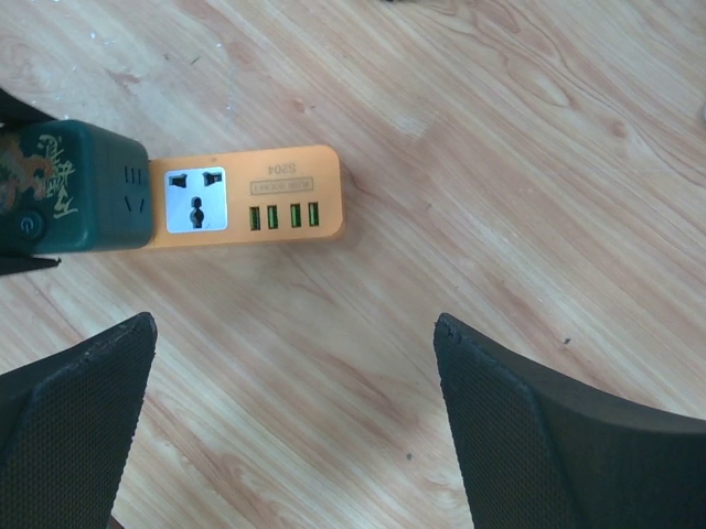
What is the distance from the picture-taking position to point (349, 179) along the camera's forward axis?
281 millimetres

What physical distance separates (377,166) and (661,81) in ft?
0.54

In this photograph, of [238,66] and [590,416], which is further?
[238,66]

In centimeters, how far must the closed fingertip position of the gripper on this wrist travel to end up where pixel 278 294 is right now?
13.3

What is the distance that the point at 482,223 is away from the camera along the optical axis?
27.9 centimetres

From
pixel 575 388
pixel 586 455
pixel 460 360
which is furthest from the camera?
pixel 460 360

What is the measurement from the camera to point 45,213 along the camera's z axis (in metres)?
0.19

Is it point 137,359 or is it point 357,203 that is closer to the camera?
point 137,359

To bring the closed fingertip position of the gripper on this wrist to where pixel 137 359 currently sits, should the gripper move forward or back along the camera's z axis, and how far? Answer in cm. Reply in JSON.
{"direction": "back", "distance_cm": 2.0}

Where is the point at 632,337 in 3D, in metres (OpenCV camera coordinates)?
(0.155, 0.041, 0.277)

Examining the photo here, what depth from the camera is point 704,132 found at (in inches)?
11.02

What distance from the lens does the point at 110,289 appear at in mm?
280

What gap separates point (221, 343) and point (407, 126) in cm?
16.9

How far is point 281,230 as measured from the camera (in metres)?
0.24

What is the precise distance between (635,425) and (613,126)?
0.856 feet

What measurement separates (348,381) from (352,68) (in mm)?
185

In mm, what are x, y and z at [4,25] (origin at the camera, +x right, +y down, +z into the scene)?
(-225, -155, 285)

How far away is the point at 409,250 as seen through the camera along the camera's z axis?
0.916 ft

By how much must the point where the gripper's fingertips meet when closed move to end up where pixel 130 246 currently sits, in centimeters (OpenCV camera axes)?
(-8.9, -2.8, 7.4)

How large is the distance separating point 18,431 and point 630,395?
11.56 inches

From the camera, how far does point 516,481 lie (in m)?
0.09

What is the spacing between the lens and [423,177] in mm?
280

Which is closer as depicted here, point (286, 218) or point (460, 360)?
point (460, 360)

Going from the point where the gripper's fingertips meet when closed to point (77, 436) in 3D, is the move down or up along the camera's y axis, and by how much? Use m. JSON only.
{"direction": "down", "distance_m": 0.018}

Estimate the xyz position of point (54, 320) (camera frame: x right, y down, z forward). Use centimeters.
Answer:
(-18.6, 3.5, 27.9)

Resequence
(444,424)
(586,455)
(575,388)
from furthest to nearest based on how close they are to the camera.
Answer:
(444,424)
(575,388)
(586,455)

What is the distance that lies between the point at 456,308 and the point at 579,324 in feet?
0.23
